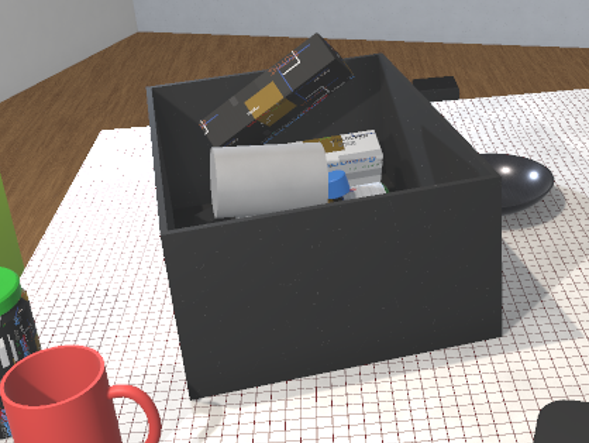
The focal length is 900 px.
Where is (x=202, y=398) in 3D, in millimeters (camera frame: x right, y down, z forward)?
(-83, 160, 835)

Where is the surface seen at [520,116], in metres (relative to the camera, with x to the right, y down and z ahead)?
(0.344, -0.159, 1.353)

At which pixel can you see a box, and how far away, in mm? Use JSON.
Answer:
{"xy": [278, 96], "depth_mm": 988}

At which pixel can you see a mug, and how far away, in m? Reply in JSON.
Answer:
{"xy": [267, 178], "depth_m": 0.855}

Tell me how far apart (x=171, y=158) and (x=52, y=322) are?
10.72 inches

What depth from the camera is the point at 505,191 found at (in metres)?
1.129

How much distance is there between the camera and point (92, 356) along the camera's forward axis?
735 millimetres

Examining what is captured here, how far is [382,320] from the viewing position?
83.4 centimetres

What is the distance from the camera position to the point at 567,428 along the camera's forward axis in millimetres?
734

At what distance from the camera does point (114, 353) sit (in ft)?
2.995

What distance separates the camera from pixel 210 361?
820mm

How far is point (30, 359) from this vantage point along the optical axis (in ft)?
2.411

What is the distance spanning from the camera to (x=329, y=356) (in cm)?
84.1
